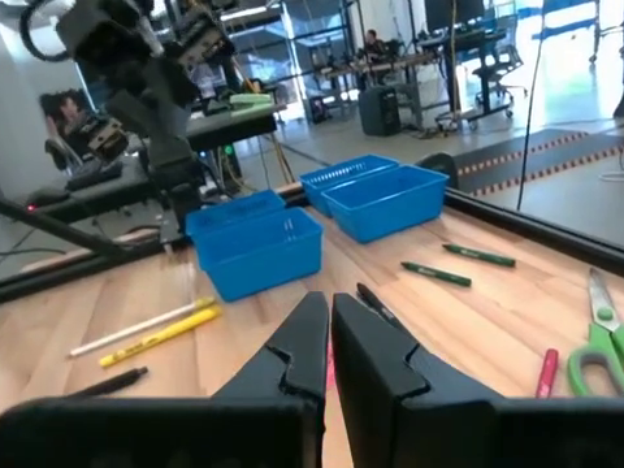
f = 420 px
The spot at pixel x=115, y=381 or the spot at pixel x=375, y=51, farther from camera?
the spot at pixel x=375, y=51
Work out how far the spot at pixel x=295, y=98 is from the camera's viewpoint.
around 5.4 meters
Check whether the distance from the camera to the spot at pixel x=376, y=43 is below 10 meters. (yes/no)
yes
Depth comparison between the spot at pixel x=534, y=172 and the spot at pixel x=506, y=91: which is farther?
the spot at pixel x=506, y=91
